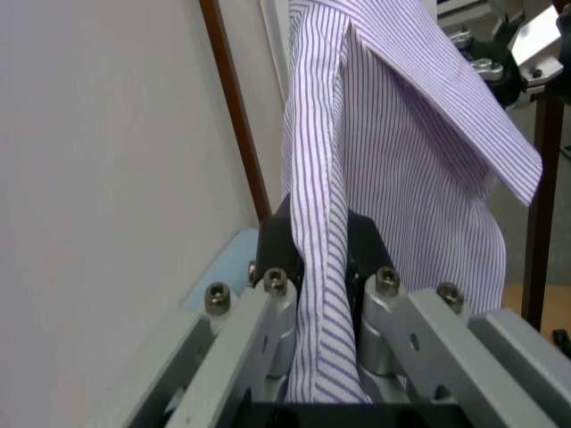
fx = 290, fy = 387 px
Prompt: Is point (x=116, y=182) more distant from the camera than 70 centimetres? Write 1 for yes and 0 for no.
Response: 0

Prompt: Which object, point (x=432, y=242) or point (x=334, y=120), has more distance to the camera?
Response: Point (x=432, y=242)

Prompt: Of point (x=396, y=236) and point (x=285, y=263), which one is farther from the camera?
Response: Point (x=396, y=236)

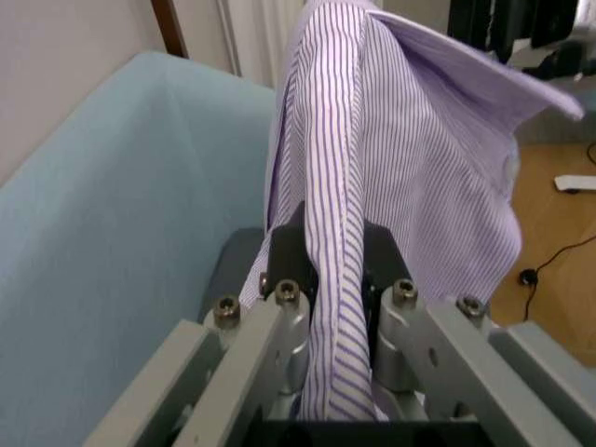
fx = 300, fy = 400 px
Prompt: Is point (x=330, y=267) more distant from the camera than 4.9 centimetres? Write 1 for yes and 0 for no.
Response: 1

Prompt: Which object, point (x=167, y=280) or point (x=374, y=151), has more distance to the camera?
Response: Point (x=167, y=280)

Prompt: Of point (x=238, y=217) and point (x=480, y=264), which one is farther from the camera?
Response: Point (x=238, y=217)

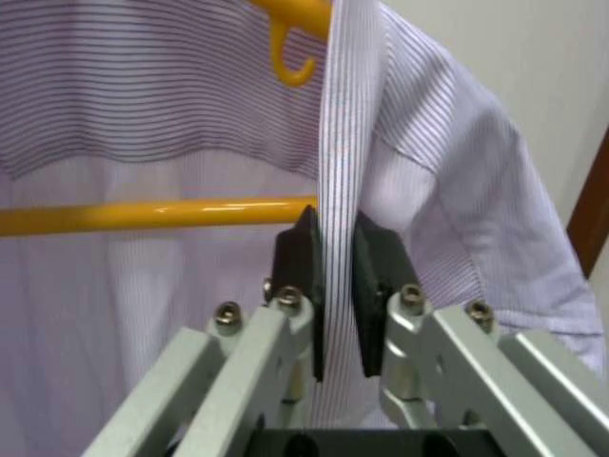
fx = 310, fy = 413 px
Prompt: Is point (x=487, y=48) more distant from the camera than 30 centimetres? Write 1 for yes and 0 for no.
Response: 1

